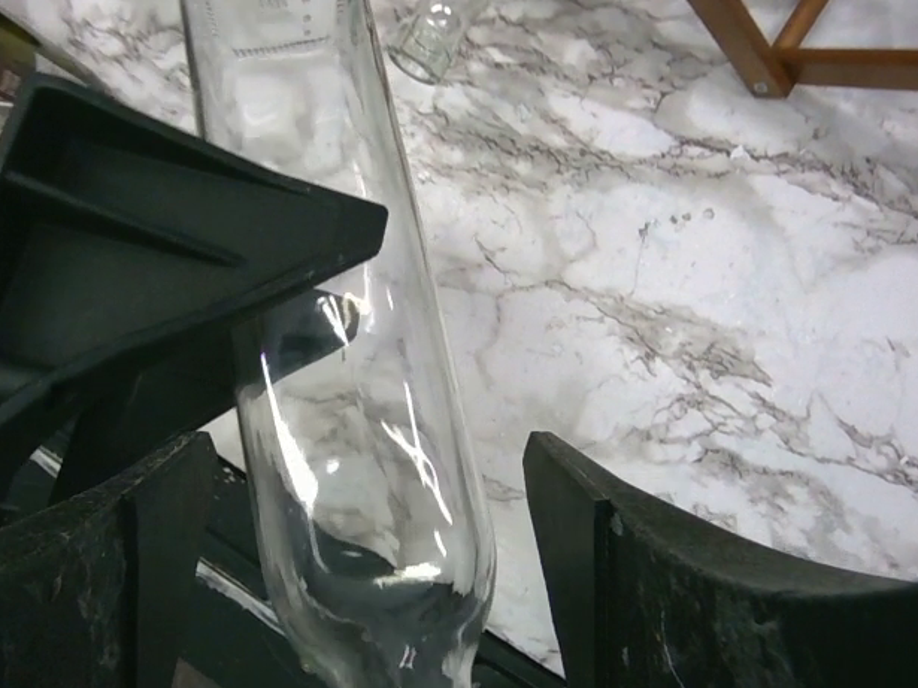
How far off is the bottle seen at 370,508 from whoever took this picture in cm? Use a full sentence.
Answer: The camera depth at the bottle seen at 370,508 is 15.0 centimetres.
